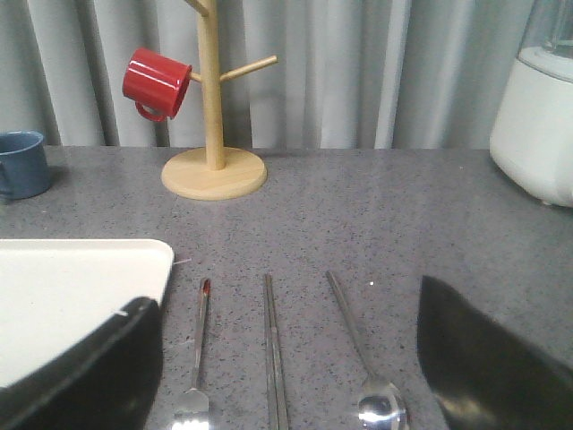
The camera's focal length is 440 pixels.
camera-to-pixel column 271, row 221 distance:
54 centimetres
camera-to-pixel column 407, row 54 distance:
68 centimetres
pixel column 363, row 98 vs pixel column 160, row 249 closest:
pixel column 160, row 249
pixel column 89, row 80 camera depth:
69 centimetres
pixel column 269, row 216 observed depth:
55 centimetres
